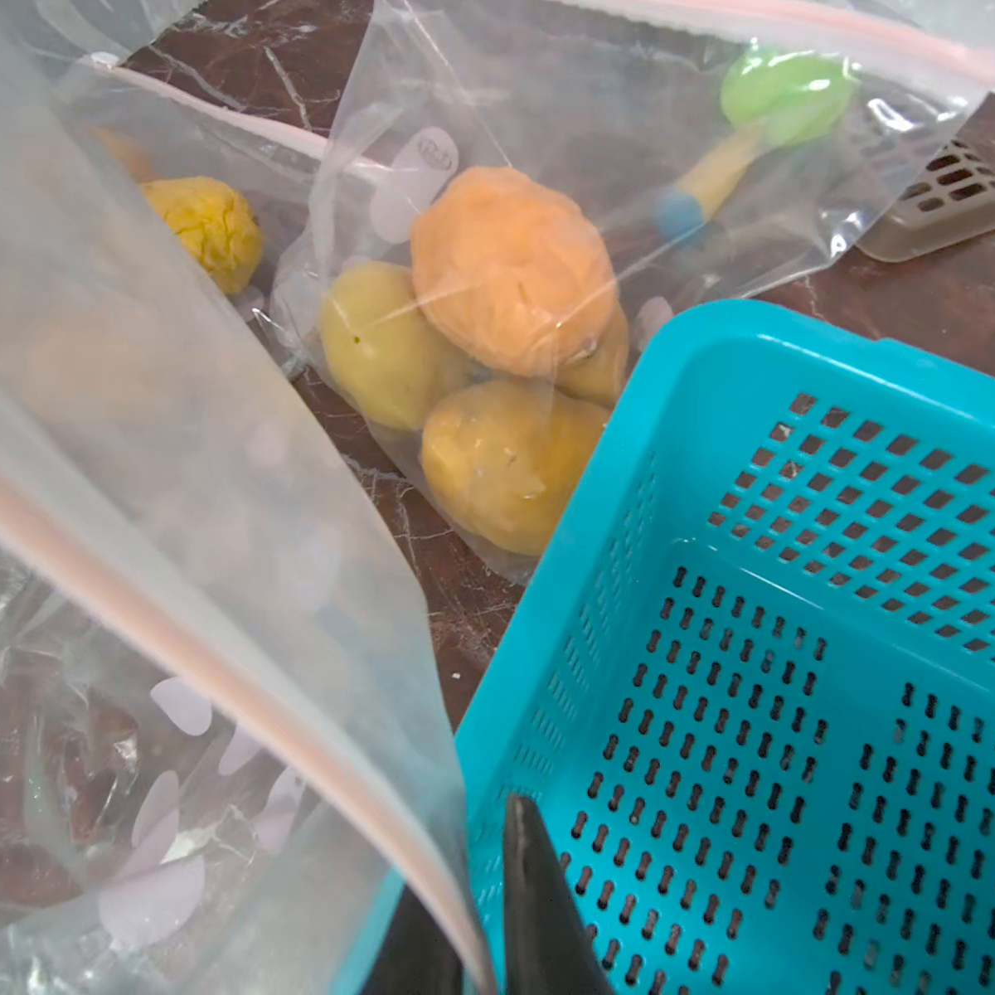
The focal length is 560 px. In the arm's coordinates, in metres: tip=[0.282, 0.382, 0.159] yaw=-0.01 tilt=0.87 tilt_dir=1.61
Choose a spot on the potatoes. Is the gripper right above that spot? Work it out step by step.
Potatoes: pixel (390, 352)
Spot straight below the gripper: (495, 803)
Offset right in the picture ≈ -0.041 m
Offset up in the picture ≈ 0.142 m
Picture right, in the arm's axes = (cos(yaw), sin(yaw)) = (cos(-0.01), sin(-0.01)) = (1.000, -0.010)
Picture up, in the arm's axes = (-sin(yaw), cos(yaw)) = (0.010, 1.000)
Move = offset right · picture right + offset up · picture up = -0.041 · (1.000, -0.010) + 0.142 · (0.010, 1.000) = (-0.040, 0.142) m
New position = tip + move = (0.282, 0.382) + (-0.040, 0.142) = (0.242, 0.524) m
Length of the move = √((-0.040)² + 0.142²) = 0.148 m
Lined up (within 0.02 m)? 0.148 ≥ 0.02, so no
